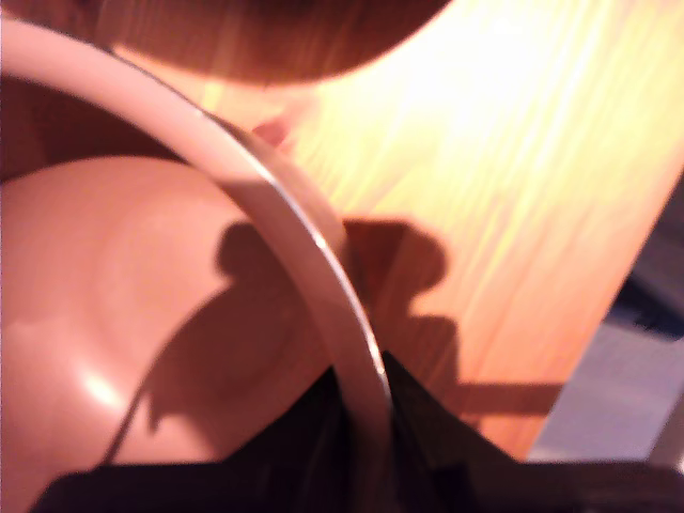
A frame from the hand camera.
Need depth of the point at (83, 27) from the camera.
Its depth is about 17.0 cm.
